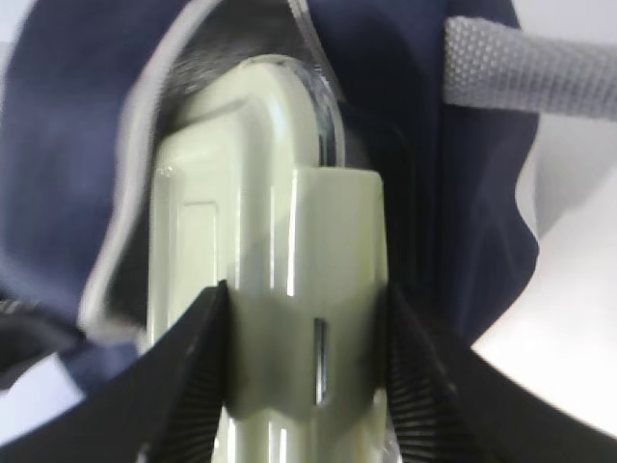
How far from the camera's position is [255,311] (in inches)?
3.93

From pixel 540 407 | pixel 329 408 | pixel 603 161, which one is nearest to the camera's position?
pixel 540 407

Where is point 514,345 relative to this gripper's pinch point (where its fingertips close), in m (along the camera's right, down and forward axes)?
(0.117, 0.049, 0.150)

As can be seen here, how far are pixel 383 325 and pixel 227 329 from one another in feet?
0.116

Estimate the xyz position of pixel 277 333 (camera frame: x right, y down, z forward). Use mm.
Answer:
(-7, 24, 97)

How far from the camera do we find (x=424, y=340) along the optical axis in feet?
0.287

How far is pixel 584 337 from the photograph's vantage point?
0.237 m

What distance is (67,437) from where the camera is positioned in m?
0.061

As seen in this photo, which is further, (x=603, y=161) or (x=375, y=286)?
(x=603, y=161)

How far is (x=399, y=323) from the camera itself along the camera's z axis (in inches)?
3.84

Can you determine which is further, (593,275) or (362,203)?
(593,275)

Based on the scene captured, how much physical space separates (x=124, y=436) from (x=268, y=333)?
0.040m

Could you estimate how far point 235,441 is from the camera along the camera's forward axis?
0.104 meters

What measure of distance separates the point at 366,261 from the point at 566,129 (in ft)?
0.650

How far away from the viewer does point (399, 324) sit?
0.098 meters

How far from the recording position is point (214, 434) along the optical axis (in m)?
0.098

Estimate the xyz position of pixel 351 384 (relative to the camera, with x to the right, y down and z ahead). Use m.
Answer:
(0.008, 0.035, 0.097)

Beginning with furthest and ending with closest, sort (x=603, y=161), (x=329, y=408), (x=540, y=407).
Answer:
(x=603, y=161), (x=329, y=408), (x=540, y=407)

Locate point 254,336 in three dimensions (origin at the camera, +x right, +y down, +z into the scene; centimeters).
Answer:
(-1.2, 2.6, 10.0)

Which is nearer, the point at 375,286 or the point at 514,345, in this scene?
the point at 375,286

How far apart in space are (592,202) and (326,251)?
7.70 inches

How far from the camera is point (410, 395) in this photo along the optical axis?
3.57 inches

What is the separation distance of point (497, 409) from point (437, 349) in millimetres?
18

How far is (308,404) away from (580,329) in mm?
200

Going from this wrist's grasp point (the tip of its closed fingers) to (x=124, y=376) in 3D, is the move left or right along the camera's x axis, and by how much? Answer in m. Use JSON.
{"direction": "left", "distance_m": 0.029}

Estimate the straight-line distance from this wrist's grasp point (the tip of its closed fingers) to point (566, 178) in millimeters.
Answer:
188

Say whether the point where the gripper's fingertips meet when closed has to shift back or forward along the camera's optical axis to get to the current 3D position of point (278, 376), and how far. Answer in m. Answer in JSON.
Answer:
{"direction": "back", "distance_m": 0.025}
